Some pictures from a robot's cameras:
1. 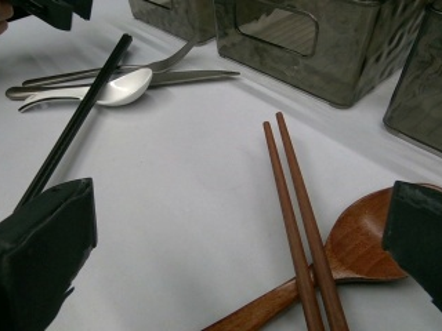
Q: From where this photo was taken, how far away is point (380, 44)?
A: ~210 mm
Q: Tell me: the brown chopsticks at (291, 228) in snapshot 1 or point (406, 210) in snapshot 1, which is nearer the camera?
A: point (406, 210) in snapshot 1
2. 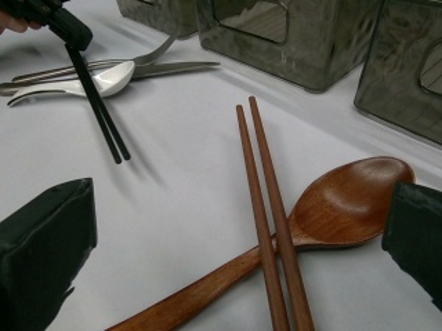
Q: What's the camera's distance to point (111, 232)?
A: ~170 mm
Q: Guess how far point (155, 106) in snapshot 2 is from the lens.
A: ~250 mm
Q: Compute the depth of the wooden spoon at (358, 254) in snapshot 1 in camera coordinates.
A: ~140 mm
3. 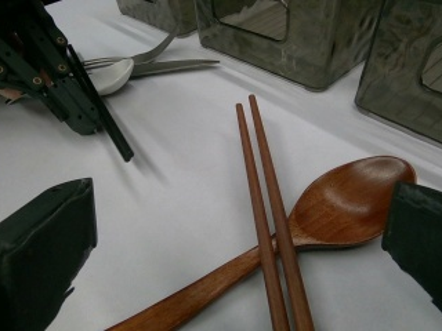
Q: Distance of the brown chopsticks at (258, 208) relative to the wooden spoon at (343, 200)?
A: ~43 mm
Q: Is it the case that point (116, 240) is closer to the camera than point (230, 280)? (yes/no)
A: no
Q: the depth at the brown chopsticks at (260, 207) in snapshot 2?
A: ~149 mm
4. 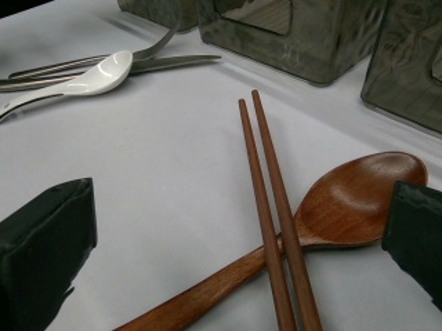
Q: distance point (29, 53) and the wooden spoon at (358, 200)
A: ~391 mm
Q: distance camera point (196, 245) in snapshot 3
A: ~156 mm
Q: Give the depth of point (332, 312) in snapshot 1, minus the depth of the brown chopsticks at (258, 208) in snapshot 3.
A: -26 mm
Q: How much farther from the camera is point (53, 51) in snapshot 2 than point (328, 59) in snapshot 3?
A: 142 mm
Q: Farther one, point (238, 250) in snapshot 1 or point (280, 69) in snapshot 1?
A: point (280, 69) in snapshot 1
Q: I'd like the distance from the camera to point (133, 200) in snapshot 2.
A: ~184 mm
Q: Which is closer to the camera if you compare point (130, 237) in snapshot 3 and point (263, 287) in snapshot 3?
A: point (263, 287) in snapshot 3
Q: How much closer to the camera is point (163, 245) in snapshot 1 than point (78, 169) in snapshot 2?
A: 45 mm
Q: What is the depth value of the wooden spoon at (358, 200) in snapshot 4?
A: ~145 mm
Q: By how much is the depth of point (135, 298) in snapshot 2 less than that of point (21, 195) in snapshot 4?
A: 49 mm
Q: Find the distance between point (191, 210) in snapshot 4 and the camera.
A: ~167 mm
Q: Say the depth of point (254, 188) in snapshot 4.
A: ~152 mm
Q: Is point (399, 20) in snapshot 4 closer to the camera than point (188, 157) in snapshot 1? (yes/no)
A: yes
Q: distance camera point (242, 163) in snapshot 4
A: ~186 mm
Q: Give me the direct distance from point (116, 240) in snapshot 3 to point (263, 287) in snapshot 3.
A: ~82 mm
